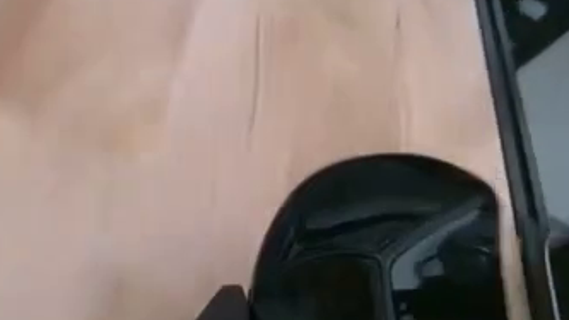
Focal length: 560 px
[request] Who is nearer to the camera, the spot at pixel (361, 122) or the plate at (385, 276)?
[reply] plate at (385, 276)
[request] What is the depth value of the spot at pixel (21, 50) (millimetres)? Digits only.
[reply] 159
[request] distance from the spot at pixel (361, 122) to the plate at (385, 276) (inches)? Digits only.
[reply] 4.3
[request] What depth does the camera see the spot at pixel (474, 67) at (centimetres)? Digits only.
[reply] 30.5
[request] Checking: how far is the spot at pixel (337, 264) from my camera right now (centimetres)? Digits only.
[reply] 12.2
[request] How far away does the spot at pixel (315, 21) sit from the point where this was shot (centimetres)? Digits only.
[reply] 25.1
